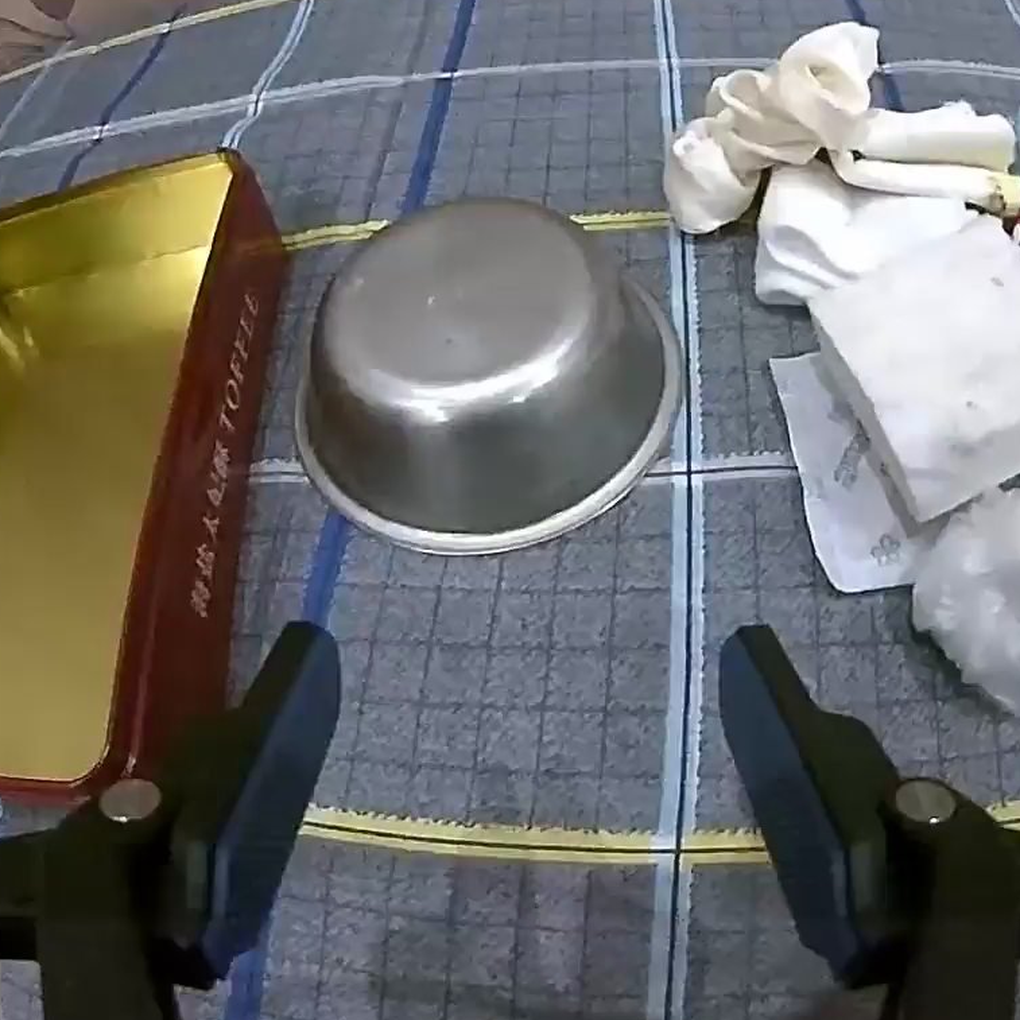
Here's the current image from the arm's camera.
With the gripper opened to 0.07 m, will the shiny silver metal bowl fit between the fingers? no
Estimate the distance between the camera and the shiny silver metal bowl. [metres] Just the number. 0.219
